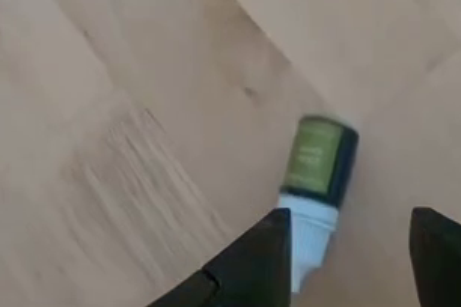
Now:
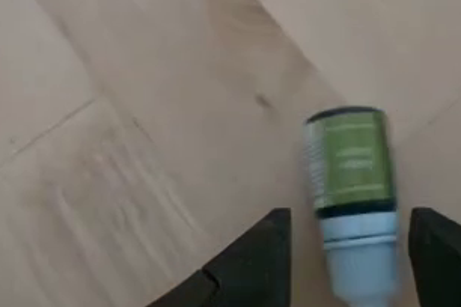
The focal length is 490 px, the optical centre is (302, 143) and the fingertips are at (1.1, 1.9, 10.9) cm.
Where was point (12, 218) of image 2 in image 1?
[51, 188]
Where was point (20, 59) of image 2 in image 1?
[51, 60]
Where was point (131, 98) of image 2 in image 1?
[143, 91]
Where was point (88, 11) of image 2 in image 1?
[106, 20]
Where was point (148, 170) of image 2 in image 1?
[158, 149]
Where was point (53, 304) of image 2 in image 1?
[87, 256]
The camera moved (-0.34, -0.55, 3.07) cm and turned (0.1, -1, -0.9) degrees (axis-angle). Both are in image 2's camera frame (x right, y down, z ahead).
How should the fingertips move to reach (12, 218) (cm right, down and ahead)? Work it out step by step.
Same point in image 1: (51, 188)
Lens distortion: small
With the camera's turn undone = (51, 188) rotated by (-0.1, 1, 0.9) degrees = (61, 185)
Disparity in x = 61 - 12 = 49 px
Pixels from centre = 61 - 302 = -241 px
Depth = (focal length * move right - pixels from centre * move ahead) / disparity = (490 * (-0.34) - (-241) * 3.07) / 49 = (-166.6 - (-739.87)) / 49 = 573.27 / 49 = 11.7 cm
Right of the camera = (x - centre x) * depth / focal length = (12 - 302) * 11.7 / 490 = -6.9 cm
Down from the camera = (y - centre y) * depth / focal length = (218 - 143) * 11.7 / 490 = 1.8 cm
From the fingertips = (right, down, depth) - fingertips = (-6.9, 1.8, 11.7) - (1.1, 1.9, 10.9) = (-8.0, -0.1, 0.8) cm
If I closed now, would that point be between the fingertips? no
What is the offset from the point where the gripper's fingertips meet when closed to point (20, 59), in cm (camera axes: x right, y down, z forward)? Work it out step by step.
Same point in image 1: (51, 60)
Lens distortion: small
With the camera's turn undone = (51, 60) rotated by (-0.1, 1, 0.9) degrees = (63, 58)
Disparity in x = 63 - 20 = 43 px
Pixels from centre = 63 - 302 = -239 px
Depth = (focal length * move right - pixels from centre * move ahead) / disparity = (490 * (-0.34) - (-239) * 3.07) / 43 = (-166.6 - (-733.73)) / 43 = 567.13 / 43 = 13.2 cm
Right of the camera = (x - centre x) * depth / focal length = (20 - 302) * 13.2 / 490 = -7.6 cm
Down from the camera = (y - centre y) * depth / focal length = (59 - 143) * 13.2 / 490 = -2.3 cm
From the fingertips = (right, down, depth) - fingertips = (-7.6, -2.3, 13.2) - (1.1, 1.9, 10.9) = (-8.7, -4.2, 2.3) cm
If I closed now, would that point be between the fingertips? no
